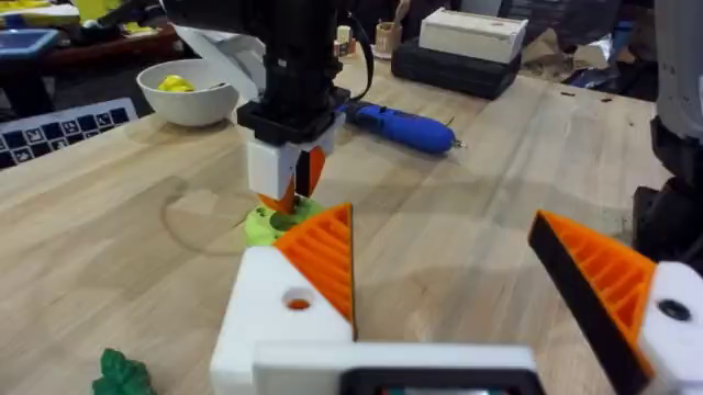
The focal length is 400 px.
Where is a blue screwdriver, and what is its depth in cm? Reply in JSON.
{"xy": [401, 125], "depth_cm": 58.5}
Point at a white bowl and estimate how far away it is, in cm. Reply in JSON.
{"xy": [188, 93], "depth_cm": 55.0}
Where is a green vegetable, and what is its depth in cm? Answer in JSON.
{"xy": [119, 376], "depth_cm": 26.8}
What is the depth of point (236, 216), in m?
0.454
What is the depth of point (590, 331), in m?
0.154
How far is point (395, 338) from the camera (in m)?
0.332
